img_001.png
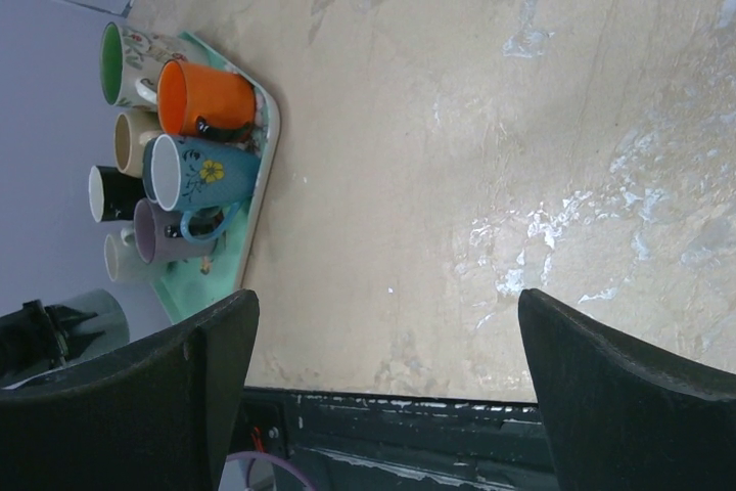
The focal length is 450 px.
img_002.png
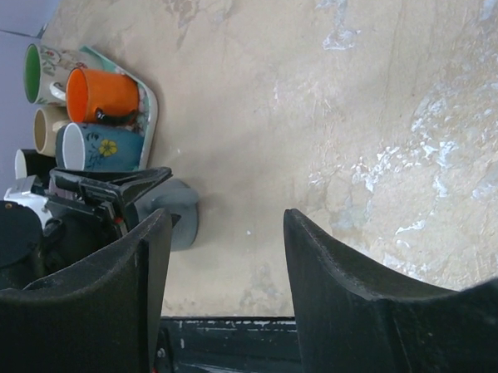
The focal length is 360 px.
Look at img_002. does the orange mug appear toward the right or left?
Left
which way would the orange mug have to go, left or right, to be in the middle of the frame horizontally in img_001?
Right
